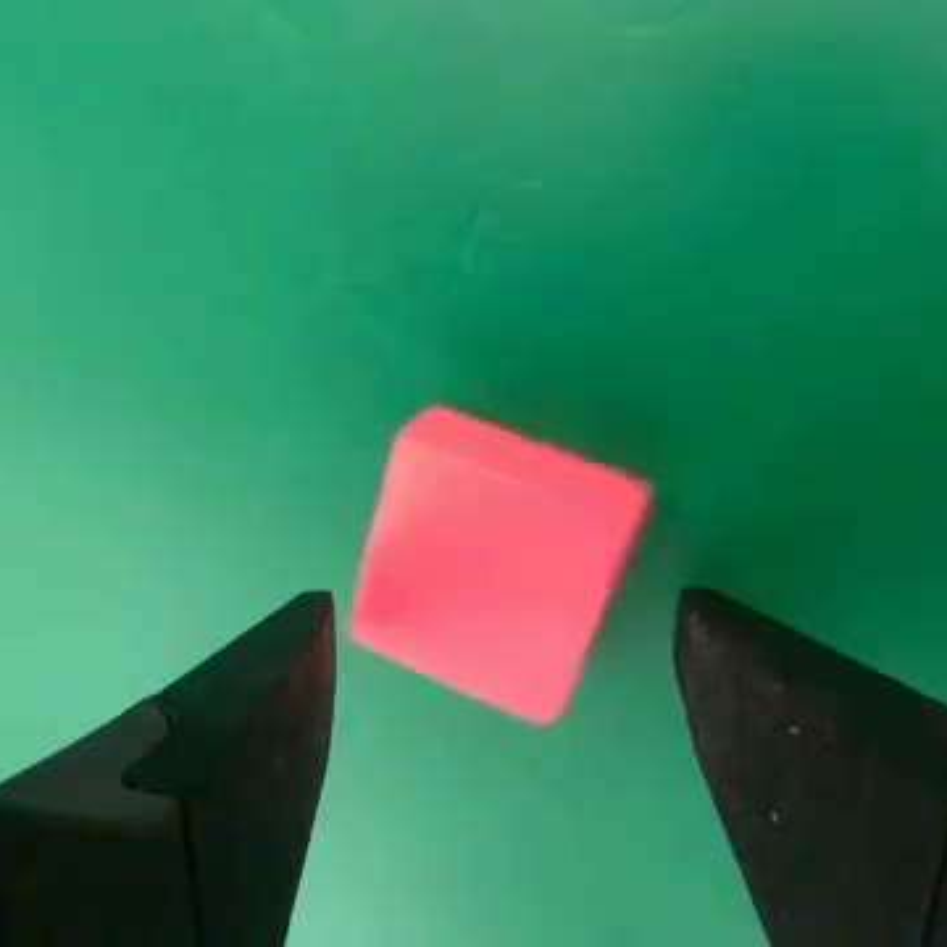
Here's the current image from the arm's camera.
How far left/right, up/down and in/out from the fingertips is the red cube at 495,558, in centimeters? A rough figure will do.
Answer: Move the gripper 0 cm left, 1 cm up and 0 cm back.
